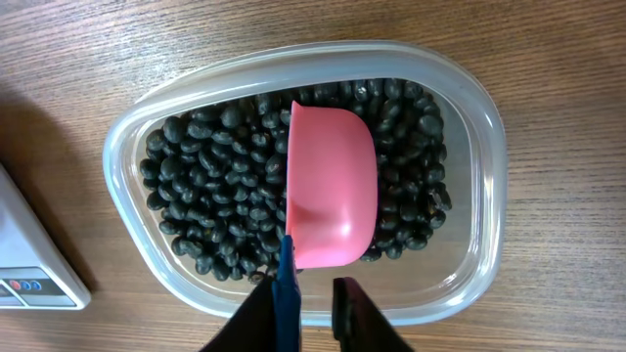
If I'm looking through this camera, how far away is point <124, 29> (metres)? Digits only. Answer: 0.184
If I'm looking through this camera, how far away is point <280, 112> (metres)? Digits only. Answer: 0.137
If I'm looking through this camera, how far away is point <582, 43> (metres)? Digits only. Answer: 0.143
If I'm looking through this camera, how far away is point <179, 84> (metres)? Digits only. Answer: 0.116
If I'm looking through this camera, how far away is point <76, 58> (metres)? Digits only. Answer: 0.199
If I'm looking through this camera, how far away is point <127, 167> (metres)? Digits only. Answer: 0.139
